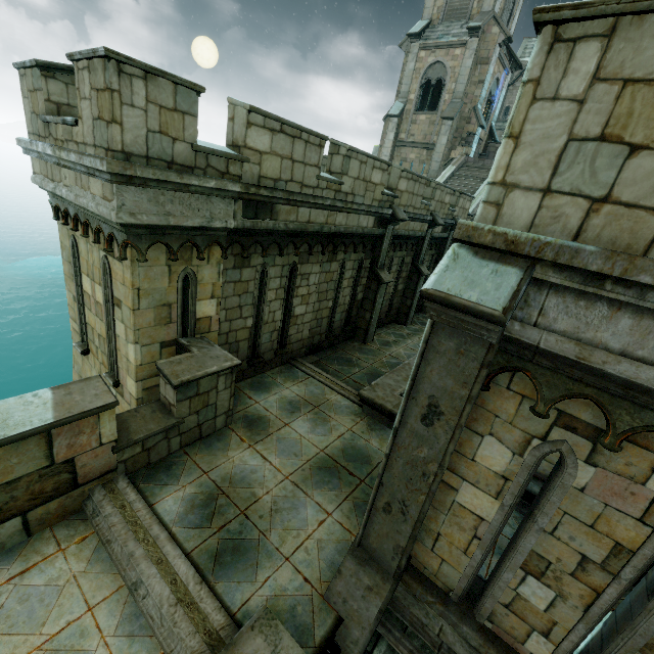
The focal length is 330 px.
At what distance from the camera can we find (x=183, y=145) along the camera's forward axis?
5039 millimetres

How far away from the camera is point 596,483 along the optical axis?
2.82 meters

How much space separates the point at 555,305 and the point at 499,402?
1110 mm

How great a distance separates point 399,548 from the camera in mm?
3969

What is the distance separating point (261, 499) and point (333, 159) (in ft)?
25.1

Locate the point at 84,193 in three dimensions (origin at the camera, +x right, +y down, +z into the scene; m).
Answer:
(-3.91, -2.15, 5.27)

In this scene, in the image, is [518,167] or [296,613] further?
[296,613]

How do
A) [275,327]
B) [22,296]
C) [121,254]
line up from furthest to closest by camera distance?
[22,296] → [275,327] → [121,254]

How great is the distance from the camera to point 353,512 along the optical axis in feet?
18.0

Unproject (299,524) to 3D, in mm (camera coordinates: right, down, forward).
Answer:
(-424, 3099, 5125)

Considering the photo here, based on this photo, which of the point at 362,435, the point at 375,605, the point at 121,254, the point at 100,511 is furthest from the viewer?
the point at 362,435

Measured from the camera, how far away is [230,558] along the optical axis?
14.7 feet

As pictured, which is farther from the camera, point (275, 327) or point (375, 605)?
point (275, 327)

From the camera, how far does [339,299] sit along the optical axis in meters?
10.6

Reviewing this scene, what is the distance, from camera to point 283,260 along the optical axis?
796 centimetres

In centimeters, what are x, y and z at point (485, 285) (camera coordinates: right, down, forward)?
(120, -31, 248)

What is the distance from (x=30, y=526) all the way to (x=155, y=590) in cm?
210

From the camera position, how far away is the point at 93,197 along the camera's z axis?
5.08m

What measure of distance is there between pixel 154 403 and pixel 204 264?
273 cm

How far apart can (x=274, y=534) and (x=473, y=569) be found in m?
2.76

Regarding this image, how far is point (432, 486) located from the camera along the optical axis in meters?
3.49

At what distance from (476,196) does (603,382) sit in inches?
757
